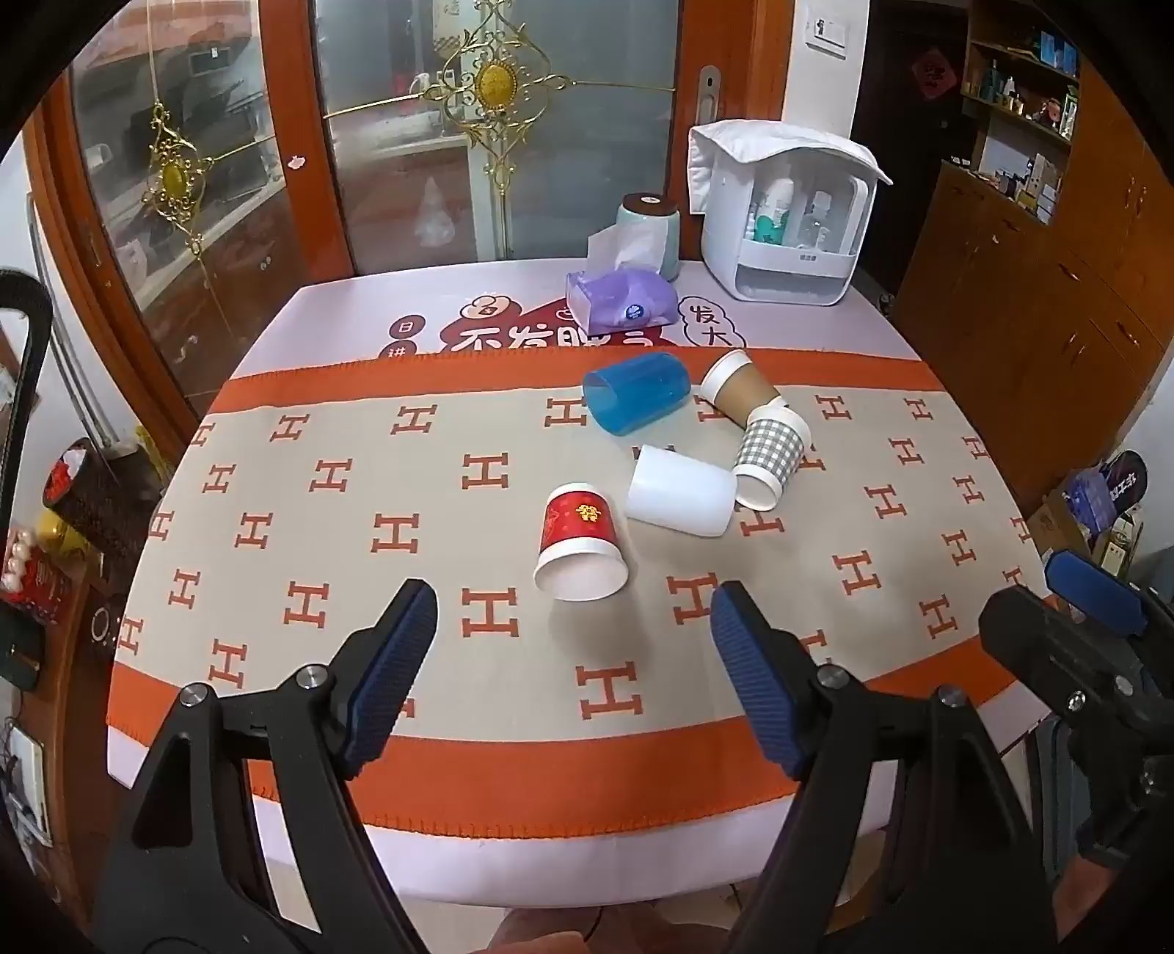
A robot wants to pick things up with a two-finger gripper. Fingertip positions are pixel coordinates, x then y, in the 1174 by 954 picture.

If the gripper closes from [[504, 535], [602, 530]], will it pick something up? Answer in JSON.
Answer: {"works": false, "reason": "finger_hits_object"}

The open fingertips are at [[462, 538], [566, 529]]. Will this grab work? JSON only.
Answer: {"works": false, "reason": "finger_hits_object"}

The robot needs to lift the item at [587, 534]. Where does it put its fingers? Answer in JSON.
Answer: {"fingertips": [[531, 531], [626, 535]]}

